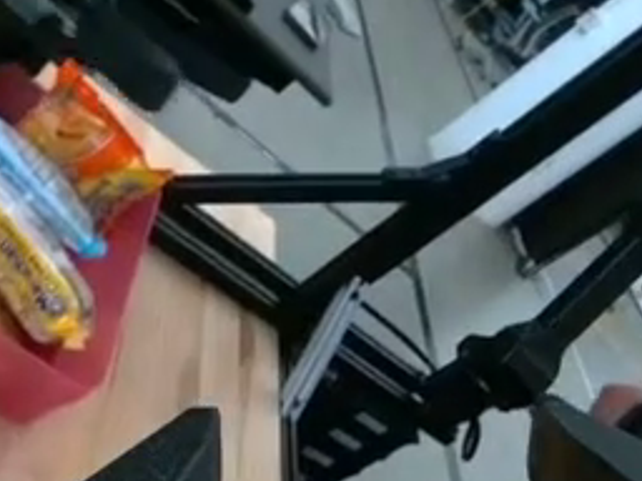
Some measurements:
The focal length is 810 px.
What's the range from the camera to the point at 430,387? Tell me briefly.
Close to 961 millimetres.
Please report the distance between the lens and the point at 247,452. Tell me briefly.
It's 683 millimetres away.
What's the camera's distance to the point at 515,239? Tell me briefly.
It's roughly 5310 millimetres from the lens.
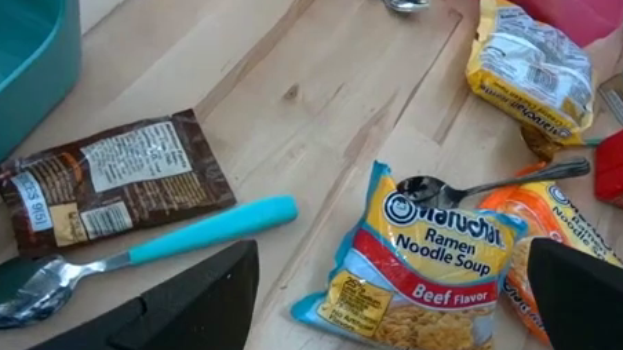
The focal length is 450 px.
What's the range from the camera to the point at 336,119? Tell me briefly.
Close to 362 millimetres.
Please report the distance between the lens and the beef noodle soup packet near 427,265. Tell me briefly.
It's 270 millimetres away.
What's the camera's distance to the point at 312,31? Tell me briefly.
It's roughly 389 millimetres from the lens.
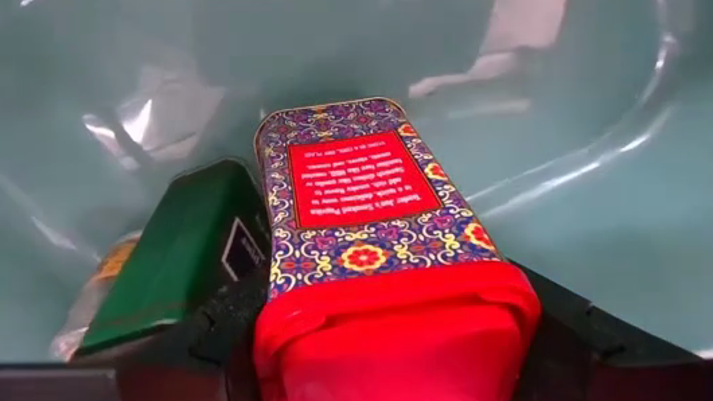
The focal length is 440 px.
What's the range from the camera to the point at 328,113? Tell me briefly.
Close to 122 millimetres.
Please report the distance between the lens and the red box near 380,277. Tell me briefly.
It's 69 millimetres away.
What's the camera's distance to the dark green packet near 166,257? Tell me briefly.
It's roughly 107 millimetres from the lens.
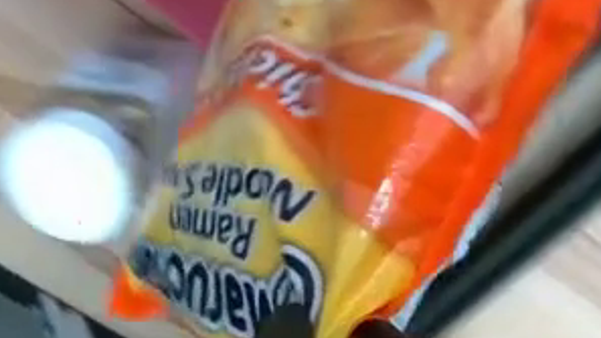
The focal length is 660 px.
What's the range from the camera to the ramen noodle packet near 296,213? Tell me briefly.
Close to 105 millimetres.
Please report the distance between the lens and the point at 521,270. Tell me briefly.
It's 307 millimetres away.
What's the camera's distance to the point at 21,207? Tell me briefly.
It's roughly 217 millimetres from the lens.
